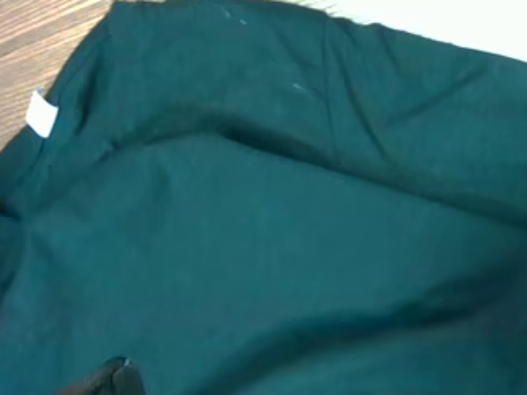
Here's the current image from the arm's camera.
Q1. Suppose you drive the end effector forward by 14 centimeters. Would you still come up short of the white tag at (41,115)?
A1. yes

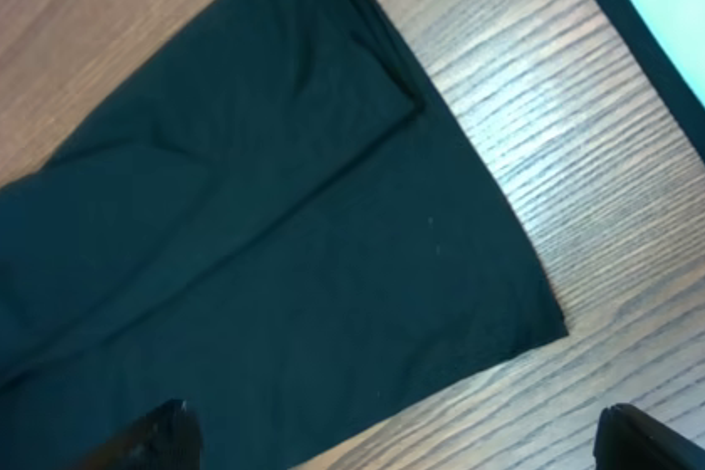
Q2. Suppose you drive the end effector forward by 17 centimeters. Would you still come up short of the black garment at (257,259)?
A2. yes

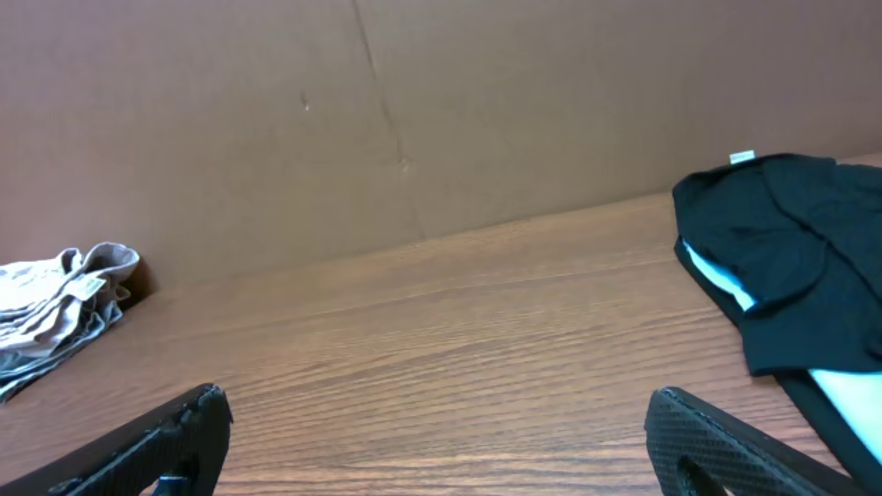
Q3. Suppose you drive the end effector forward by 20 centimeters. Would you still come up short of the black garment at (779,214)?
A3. yes

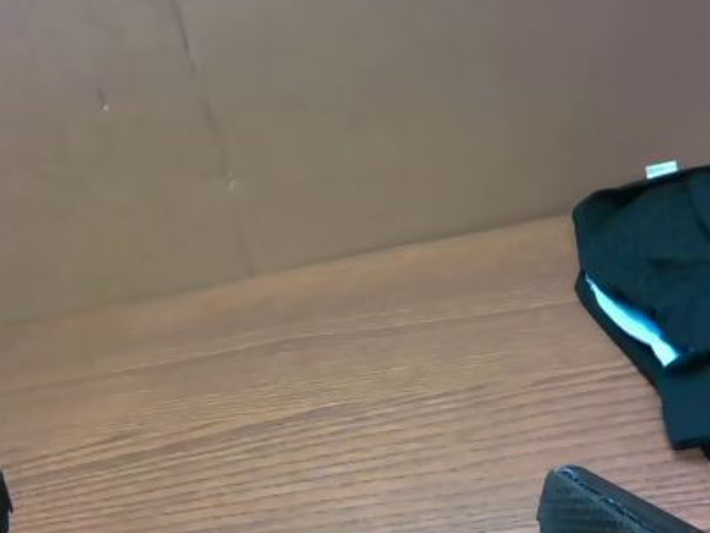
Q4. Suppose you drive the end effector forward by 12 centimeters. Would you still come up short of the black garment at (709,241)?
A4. yes

